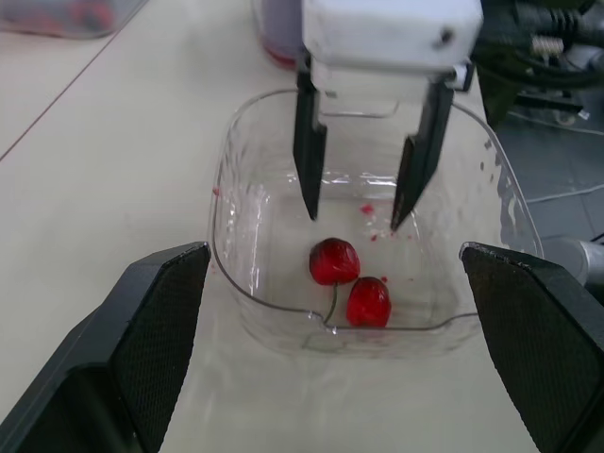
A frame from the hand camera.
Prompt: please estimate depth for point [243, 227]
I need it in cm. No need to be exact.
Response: 26

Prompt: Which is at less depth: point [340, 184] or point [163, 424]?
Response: point [163, 424]

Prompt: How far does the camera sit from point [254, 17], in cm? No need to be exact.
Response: 43

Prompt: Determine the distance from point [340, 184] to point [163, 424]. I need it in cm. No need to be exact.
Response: 23

